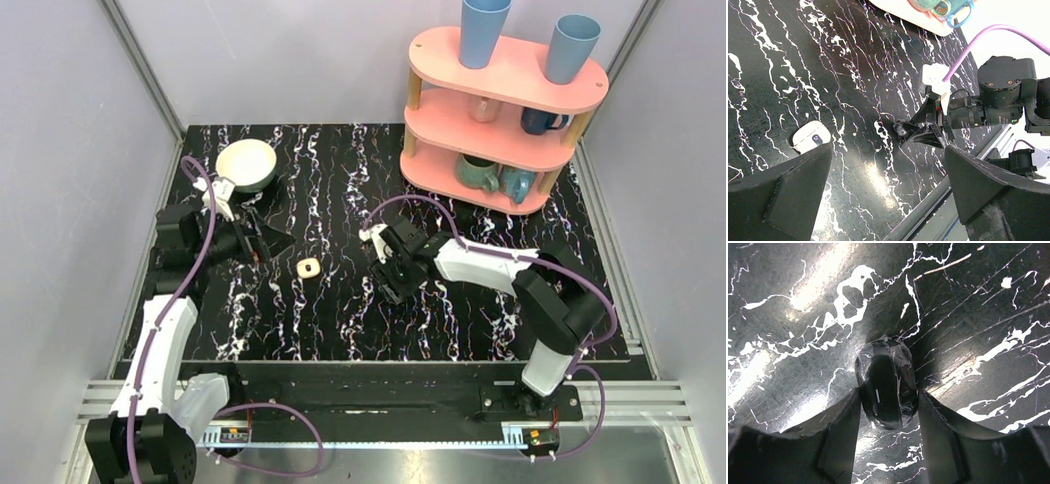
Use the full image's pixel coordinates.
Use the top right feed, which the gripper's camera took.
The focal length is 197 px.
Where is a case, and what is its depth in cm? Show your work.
Location: (811, 136)
Opposite edges: (793, 143), (826, 128)
Apparent size = sqrt((826 - 793)^2 + (143 - 128)^2) = 36 px
Actual size: about 5.3 cm
Depth = focal length * actual size / apparent size = 197 * 5.3 / 36 = 29.0 cm
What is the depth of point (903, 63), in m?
0.505
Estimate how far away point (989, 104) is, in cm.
29.5
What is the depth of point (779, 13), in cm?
33.3
